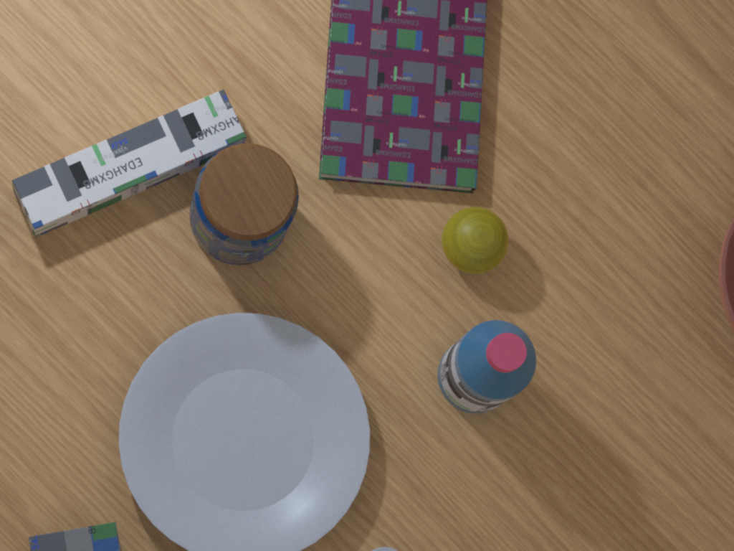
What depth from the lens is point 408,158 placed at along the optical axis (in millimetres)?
1872

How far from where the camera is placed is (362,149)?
186.8 cm

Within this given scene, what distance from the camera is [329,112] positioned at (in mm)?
1870

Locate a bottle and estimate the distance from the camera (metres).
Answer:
(487, 366), 1.741 metres

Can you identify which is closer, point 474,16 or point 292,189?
point 292,189

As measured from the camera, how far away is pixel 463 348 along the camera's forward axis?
1.761 metres

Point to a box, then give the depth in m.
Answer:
(127,163), 1.821 m

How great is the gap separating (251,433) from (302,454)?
4.6cm

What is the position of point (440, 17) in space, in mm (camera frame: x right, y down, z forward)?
(64, -223, 1898)

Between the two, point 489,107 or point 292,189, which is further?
point 489,107

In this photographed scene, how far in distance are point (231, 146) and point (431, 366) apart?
26.3 centimetres

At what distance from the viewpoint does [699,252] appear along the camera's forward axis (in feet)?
6.273

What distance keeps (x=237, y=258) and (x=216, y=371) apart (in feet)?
0.316

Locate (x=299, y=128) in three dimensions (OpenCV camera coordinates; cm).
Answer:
(-5.8, -12.7, 188.5)

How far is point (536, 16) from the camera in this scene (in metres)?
1.931

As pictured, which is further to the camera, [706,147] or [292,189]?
[706,147]

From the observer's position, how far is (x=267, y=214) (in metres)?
1.756

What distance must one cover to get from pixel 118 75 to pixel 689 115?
0.502m

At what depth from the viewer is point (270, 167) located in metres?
1.763
